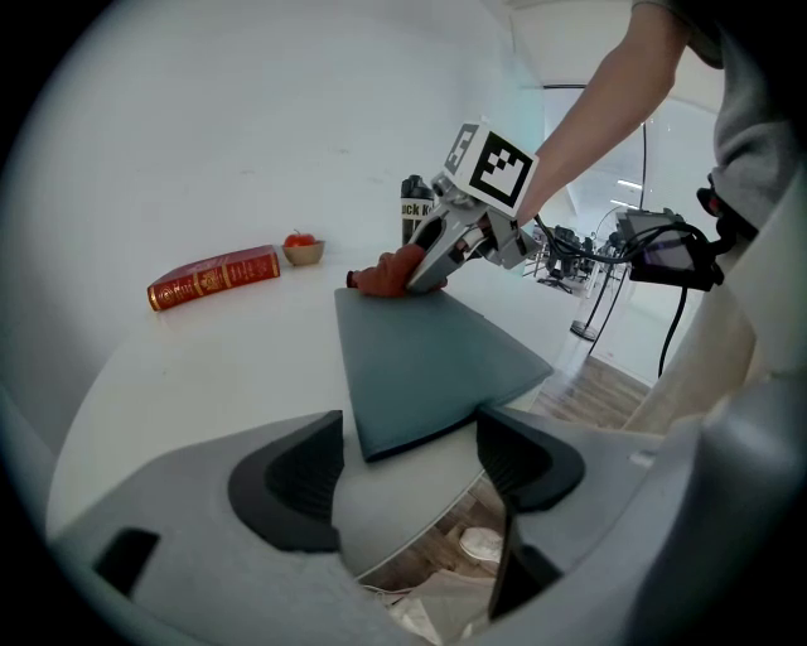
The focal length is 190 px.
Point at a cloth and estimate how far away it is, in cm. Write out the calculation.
Pixel: (385, 273)
Opposite edges: (380, 257), (402, 296)
Size in the image = sqrt((402 - 380)^2 + (296 - 257)^2) = 45 px
Real size ≈ 5.7 cm
Distance = focal length * real size / size in the image = 190 * 5.7 / 45 = 24.1 cm
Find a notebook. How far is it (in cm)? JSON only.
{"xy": [430, 358], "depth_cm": 11.7}
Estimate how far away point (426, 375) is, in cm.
10.8
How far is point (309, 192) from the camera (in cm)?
43.6
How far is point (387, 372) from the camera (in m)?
0.110
